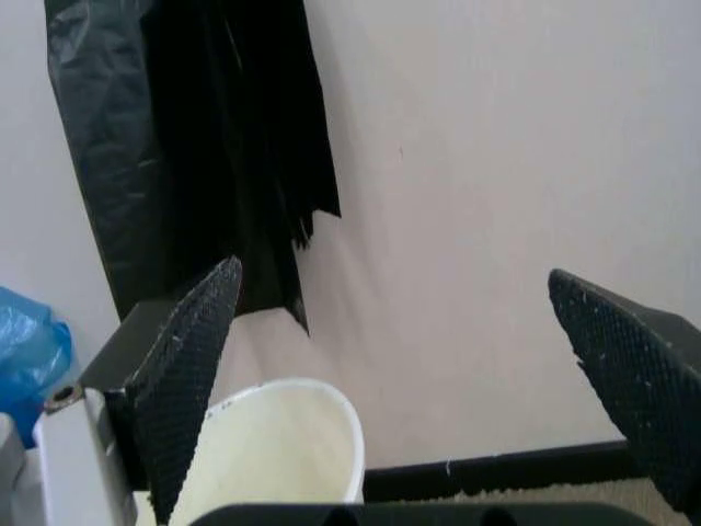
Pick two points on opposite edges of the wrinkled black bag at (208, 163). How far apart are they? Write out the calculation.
Physical size ≈ 29.7 cm
Edges: (73, 163), (332, 163)
Size in the image = 332 - 73 = 259 px
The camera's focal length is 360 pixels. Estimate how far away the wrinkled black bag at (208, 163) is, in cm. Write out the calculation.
Distance from the camera = focal length × physical size / size in the image = 360 × 29.7 / 259 = 41.3 cm
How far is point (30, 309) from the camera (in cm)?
62.3
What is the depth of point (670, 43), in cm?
40.1
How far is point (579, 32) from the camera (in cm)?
41.1
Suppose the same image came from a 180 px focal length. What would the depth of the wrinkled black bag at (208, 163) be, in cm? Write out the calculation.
Distance from the camera = focal length × physical size / size in the image = 180 × 29.7 / 259 = 20.6 cm
